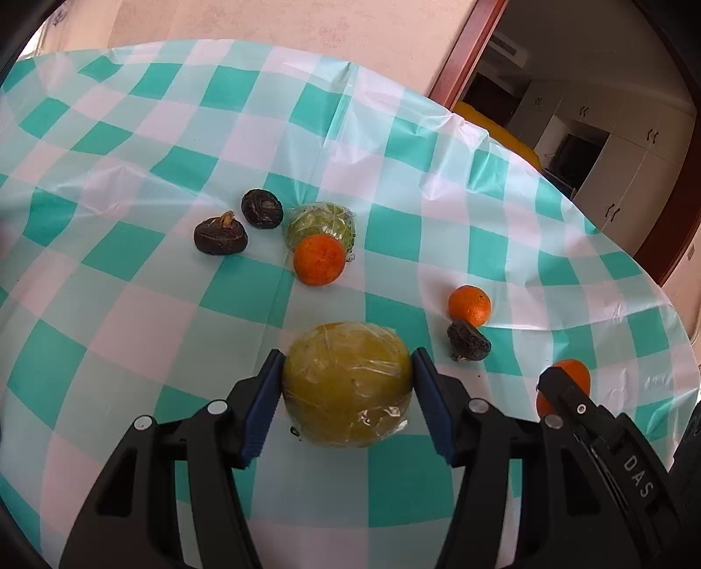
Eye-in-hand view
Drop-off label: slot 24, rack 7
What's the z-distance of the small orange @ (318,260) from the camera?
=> About 185 mm.
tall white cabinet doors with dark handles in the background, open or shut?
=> The cabinet doors are shut.
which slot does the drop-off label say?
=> The label says slot 24.
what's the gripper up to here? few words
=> grasping a plastic-wrapped fruit
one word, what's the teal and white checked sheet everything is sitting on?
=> tablecloth
